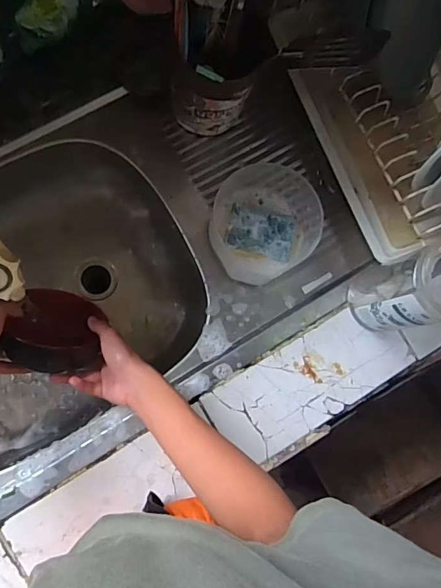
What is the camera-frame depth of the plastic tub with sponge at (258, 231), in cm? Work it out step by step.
Opposite edges: (265, 162), (265, 284)
Physical size across the view ≈ 16.9 cm
Apparent size = 284 − 162 = 122 px
Focal length ≈ 440 px
Distance from the camera = focal length × physical size / apparent size = 440 × 16.9 / 122 = 61.0 cm
